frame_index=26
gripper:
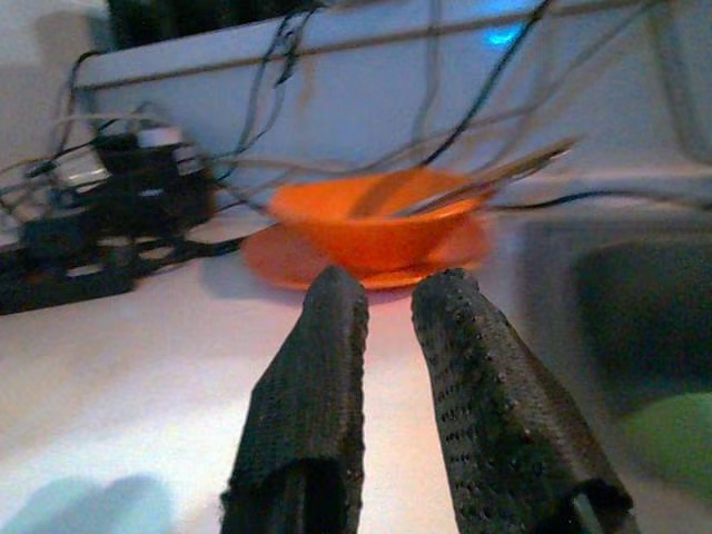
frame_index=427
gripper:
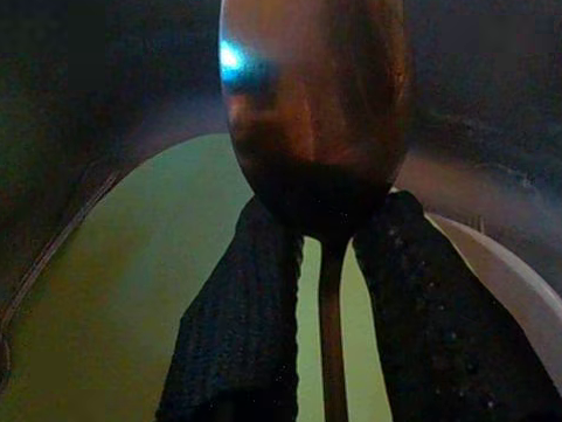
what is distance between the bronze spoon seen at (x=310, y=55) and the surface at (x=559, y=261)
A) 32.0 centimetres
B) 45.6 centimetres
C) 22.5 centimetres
A)
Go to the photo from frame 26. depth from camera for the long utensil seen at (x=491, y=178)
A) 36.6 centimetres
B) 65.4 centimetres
A)
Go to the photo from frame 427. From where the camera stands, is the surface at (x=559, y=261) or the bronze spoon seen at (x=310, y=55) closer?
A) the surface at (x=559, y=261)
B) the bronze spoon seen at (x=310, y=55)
B)
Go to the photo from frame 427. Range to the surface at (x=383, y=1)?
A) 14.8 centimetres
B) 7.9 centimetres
B)
